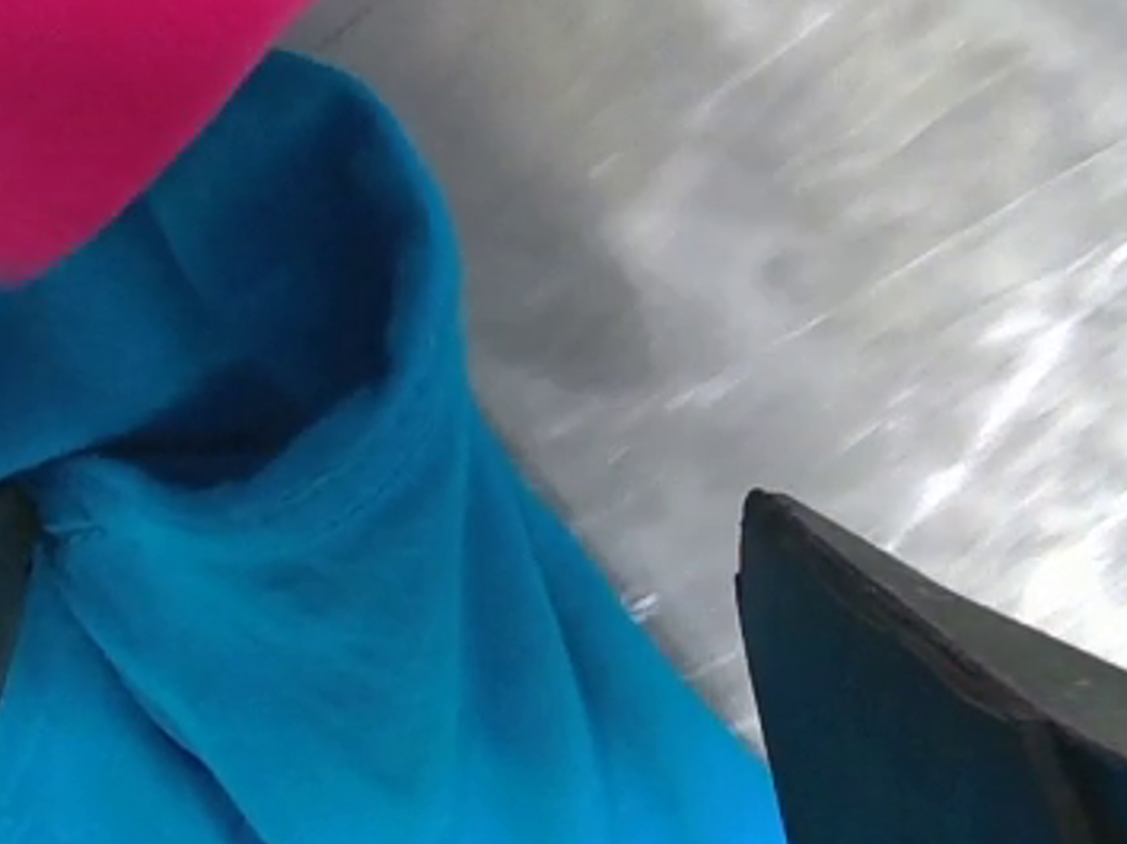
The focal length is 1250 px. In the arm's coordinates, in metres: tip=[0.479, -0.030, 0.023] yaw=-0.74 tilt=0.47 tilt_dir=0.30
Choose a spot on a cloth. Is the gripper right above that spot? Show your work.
Cloth: pixel (361, 826)
Going straight down, the gripper lands at: (374, 510)
Gap right in the image ~ -0.003 m
Gap up in the image ~ -0.050 m
Image right, in the arm's axes = (cos(yaw), sin(yaw)) = (cos(-0.74), sin(-0.74)) = (0.738, -0.674)
Image up, in the arm's axes = (-sin(yaw), cos(yaw)) = (0.674, 0.738)
Move = gap right * image right + gap up * image up = -0.003 * (0.738, -0.674) + (-0.050) * (0.674, 0.738) = (-0.036, -0.035) m
New position = tip + move = (0.479, -0.030) + (-0.036, -0.035) = (0.443, -0.065) m
Distance to move = sqrt((-0.036)**2 + (-0.035)**2) = 0.050 m
Lined up (within 0.02 m)? 0.050 >= 0.02, so no
